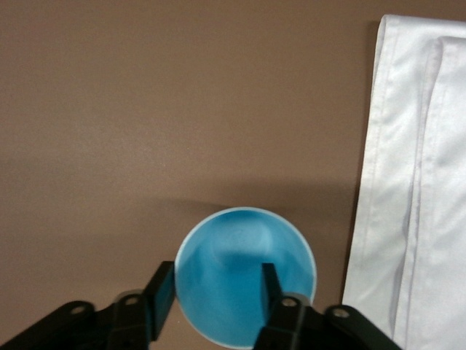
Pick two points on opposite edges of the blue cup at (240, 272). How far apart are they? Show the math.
True span ~ 8.1 cm
Edge pixels: (186, 316), (296, 229)
Span in the image = sqrt((296 - 186)**2 + (316 - 229)**2) = 140 px
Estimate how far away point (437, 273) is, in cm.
23.1
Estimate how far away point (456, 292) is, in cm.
23.2
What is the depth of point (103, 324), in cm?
10.7
